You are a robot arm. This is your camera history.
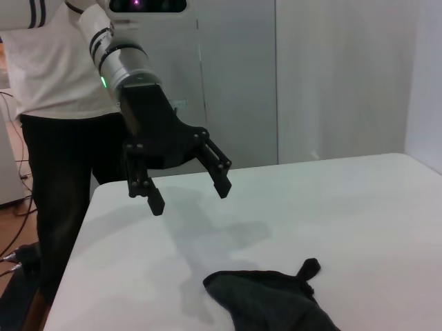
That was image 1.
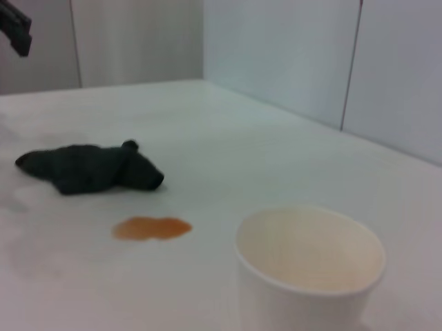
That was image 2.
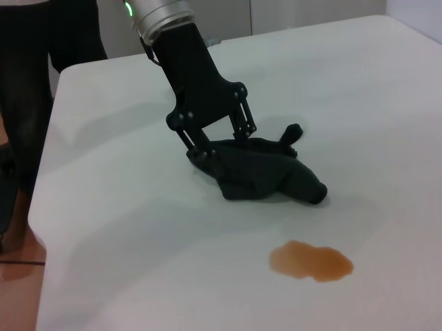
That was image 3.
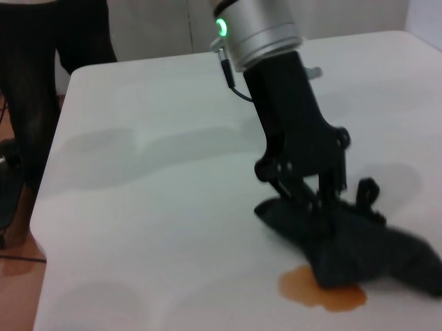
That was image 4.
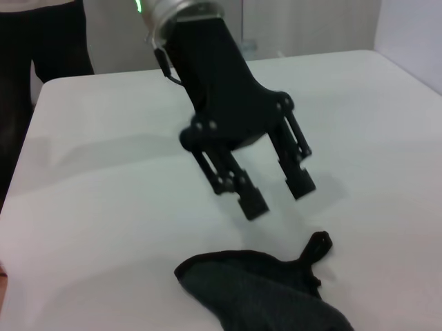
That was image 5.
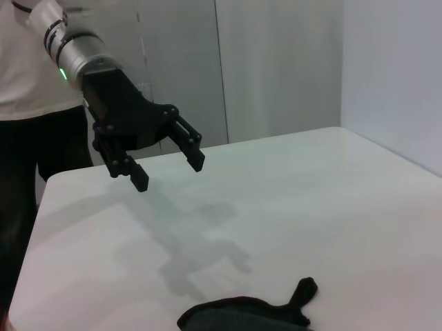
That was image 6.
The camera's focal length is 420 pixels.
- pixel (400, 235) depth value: 19.6 inches
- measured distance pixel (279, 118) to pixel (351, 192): 32.7 inches
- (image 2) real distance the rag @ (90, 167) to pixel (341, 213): 9.3 inches
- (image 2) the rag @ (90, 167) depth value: 15.3 inches
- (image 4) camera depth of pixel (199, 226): 15.3 inches
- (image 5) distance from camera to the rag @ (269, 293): 13.2 inches
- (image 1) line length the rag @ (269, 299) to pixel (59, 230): 39.8 inches
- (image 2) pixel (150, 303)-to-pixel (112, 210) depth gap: 4.2 inches
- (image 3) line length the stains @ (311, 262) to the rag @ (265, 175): 3.5 inches
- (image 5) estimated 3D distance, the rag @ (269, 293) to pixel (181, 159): 8.6 inches
